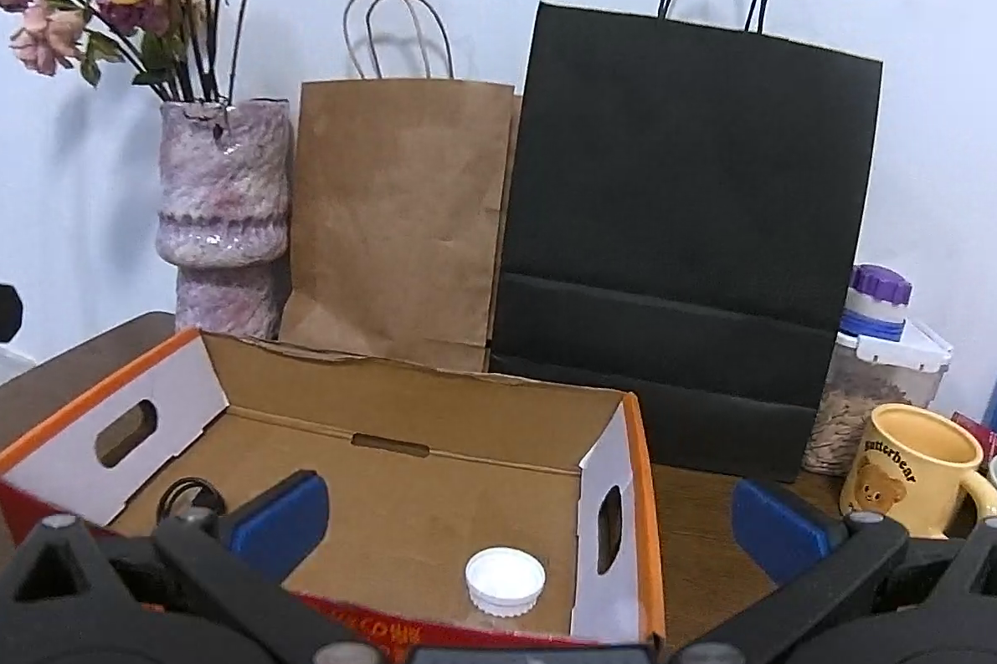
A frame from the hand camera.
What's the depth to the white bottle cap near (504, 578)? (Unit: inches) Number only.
11.9
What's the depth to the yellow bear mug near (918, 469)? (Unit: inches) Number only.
13.5
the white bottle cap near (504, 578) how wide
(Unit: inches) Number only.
1.6
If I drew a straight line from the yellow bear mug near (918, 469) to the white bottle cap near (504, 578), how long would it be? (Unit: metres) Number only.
0.272
